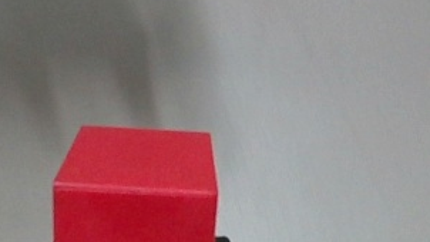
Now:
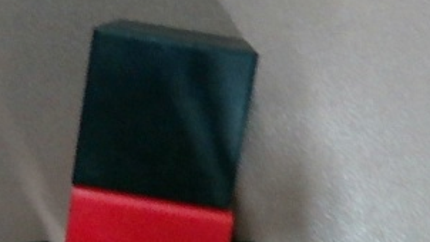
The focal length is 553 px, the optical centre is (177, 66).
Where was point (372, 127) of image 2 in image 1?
out of view
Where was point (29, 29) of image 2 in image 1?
out of view
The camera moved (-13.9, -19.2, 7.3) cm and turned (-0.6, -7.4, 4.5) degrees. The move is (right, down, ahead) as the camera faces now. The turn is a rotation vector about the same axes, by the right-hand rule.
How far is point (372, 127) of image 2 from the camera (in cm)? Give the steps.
In image 1: out of view, so can't triangulate
Depth by eye ≈ 14.7 cm
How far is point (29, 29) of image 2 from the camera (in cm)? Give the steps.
In image 1: out of view, so can't triangulate
Depth by eye ≈ 14.8 cm
